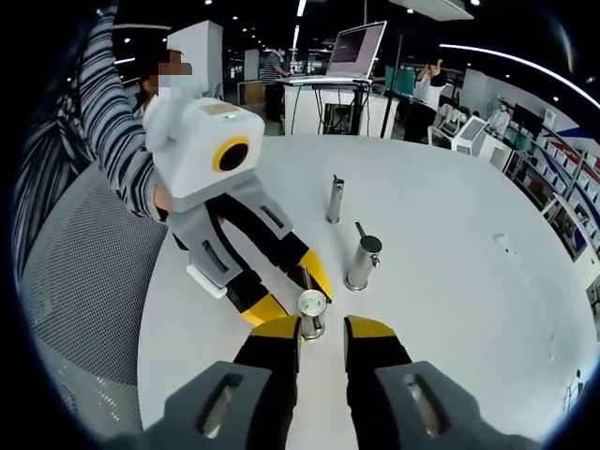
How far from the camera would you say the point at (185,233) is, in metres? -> Around 0.116 metres.
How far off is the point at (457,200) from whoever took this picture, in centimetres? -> Around 34.6 centimetres.
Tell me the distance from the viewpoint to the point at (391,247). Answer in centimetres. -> Around 24.5 centimetres.
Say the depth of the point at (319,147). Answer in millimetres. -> Around 461 millimetres.
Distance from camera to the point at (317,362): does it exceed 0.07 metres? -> Yes.
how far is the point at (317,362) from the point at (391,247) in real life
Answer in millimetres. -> Around 167 millimetres.
